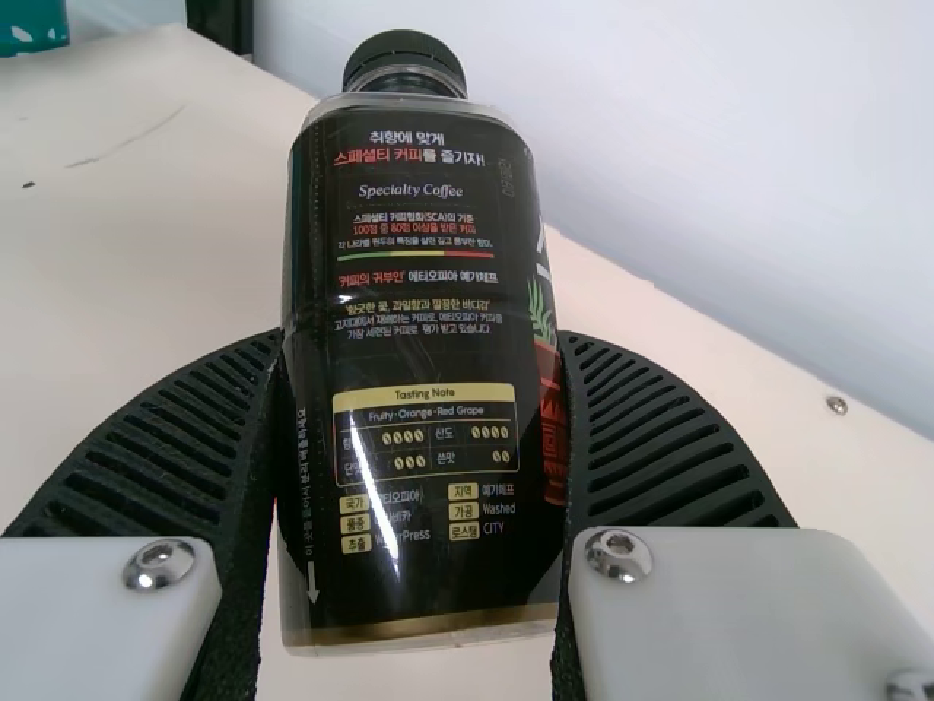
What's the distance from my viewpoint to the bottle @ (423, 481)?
Around 9.1 centimetres

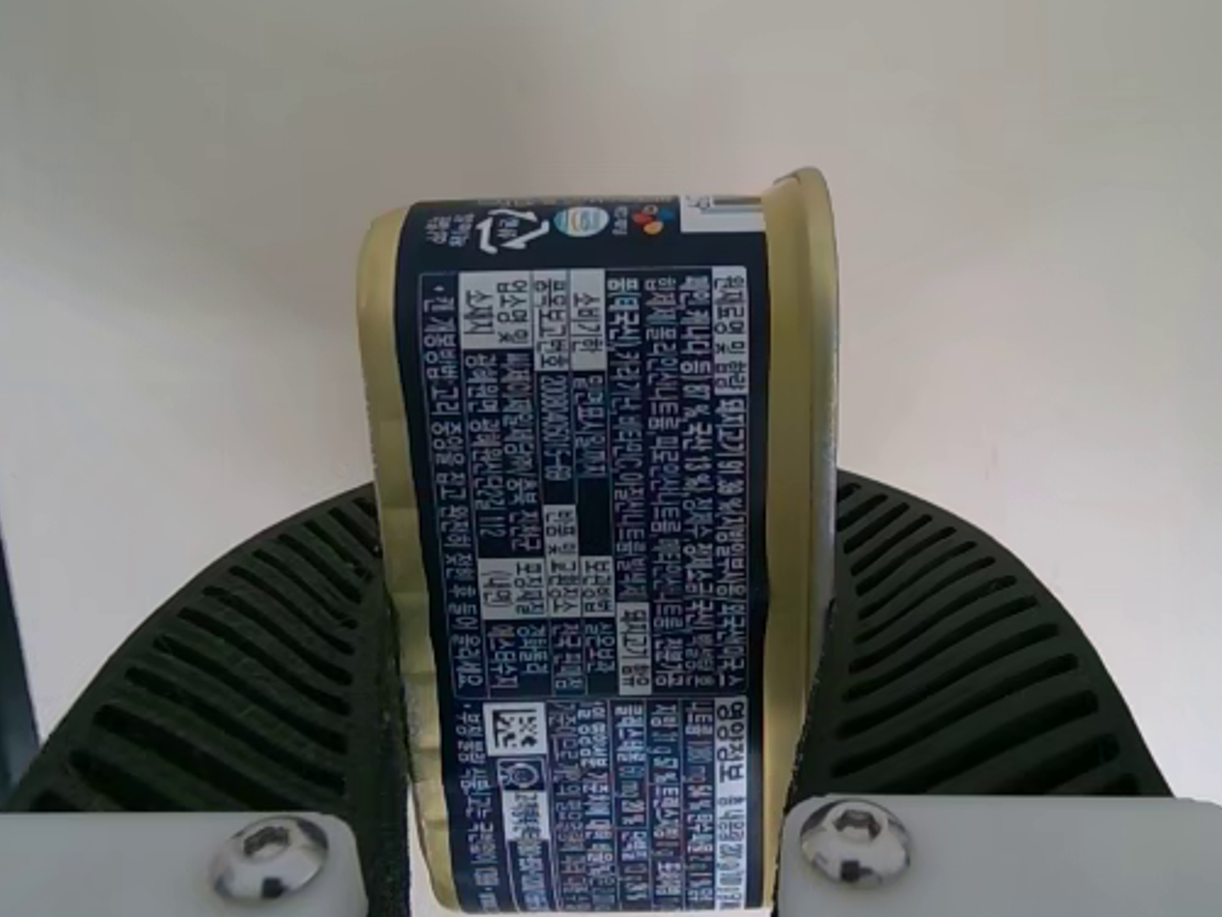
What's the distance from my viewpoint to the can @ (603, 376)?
Around 9.2 centimetres

